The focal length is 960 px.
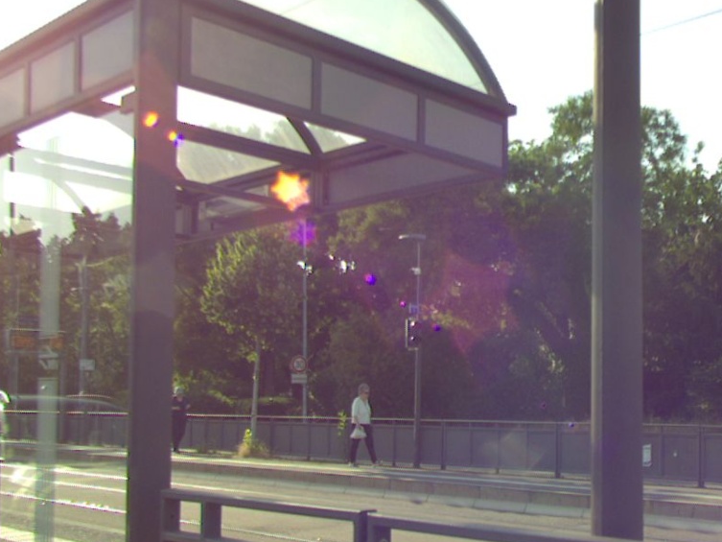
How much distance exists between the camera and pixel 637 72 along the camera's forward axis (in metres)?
1.94

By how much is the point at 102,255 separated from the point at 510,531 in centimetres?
622

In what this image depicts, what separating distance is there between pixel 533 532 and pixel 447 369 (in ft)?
71.8

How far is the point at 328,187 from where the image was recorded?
5.42 metres

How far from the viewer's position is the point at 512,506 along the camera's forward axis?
13.3m

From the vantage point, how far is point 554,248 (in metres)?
29.7

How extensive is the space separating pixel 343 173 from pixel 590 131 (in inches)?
137

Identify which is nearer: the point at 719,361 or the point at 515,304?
the point at 719,361

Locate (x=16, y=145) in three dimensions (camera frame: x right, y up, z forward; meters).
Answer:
(-1.46, 0.51, 4.46)

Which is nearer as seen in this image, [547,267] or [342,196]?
[342,196]

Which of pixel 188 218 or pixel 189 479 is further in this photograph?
pixel 189 479

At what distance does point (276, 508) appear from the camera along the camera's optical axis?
14.5m

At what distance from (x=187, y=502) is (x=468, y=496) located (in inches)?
185

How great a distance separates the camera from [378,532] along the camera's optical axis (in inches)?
454

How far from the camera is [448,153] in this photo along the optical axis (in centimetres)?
419

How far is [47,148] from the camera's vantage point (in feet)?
13.2

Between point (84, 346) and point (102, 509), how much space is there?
3832 cm

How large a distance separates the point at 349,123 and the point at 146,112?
826 millimetres

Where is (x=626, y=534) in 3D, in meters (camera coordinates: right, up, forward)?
(3.23, -3.12, 11.13)

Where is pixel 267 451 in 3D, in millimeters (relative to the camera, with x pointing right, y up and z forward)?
(-2151, -4081, 22521)

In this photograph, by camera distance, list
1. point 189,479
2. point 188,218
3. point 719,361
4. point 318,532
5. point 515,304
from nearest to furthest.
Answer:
point 188,218 → point 318,532 → point 189,479 → point 719,361 → point 515,304

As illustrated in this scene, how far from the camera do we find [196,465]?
19.9m

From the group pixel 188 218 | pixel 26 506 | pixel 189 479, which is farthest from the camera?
pixel 189 479
